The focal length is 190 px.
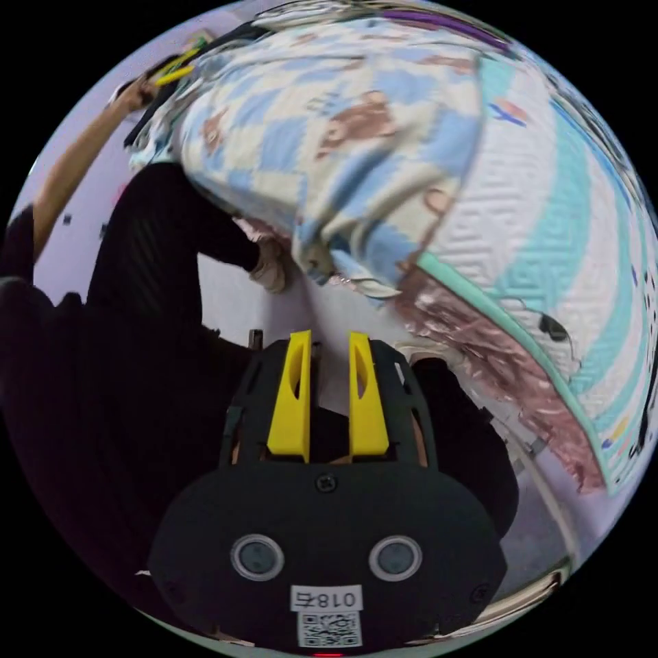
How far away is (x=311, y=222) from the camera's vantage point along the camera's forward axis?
18.2 centimetres

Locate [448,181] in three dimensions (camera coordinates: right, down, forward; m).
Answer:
(0.092, -0.120, 0.105)

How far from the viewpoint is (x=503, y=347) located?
171mm

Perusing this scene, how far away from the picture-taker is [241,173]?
184 millimetres

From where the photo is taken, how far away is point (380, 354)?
9.7 centimetres

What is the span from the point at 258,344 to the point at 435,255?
0.77 metres

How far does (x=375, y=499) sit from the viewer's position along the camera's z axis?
0.132 ft

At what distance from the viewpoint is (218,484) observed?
4.1cm

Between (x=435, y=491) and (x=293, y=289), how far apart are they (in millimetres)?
776

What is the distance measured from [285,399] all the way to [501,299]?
18.9 centimetres

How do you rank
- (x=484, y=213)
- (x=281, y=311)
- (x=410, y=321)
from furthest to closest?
(x=281, y=311) → (x=410, y=321) → (x=484, y=213)

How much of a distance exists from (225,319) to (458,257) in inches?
38.42

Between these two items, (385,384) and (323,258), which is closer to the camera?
(385,384)

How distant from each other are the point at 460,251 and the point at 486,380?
65.6 centimetres

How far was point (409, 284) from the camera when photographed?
211 millimetres

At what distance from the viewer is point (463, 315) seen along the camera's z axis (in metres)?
0.19

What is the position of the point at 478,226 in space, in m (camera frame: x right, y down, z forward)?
(0.117, -0.086, 0.112)

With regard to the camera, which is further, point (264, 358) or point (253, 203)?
point (253, 203)

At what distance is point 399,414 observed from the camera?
0.07 metres

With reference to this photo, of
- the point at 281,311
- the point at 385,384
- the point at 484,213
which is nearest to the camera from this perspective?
the point at 385,384

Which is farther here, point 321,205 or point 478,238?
point 321,205

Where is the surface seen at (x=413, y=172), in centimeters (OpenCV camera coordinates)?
(6.6, -13.0, 11.3)

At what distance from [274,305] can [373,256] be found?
66.7cm
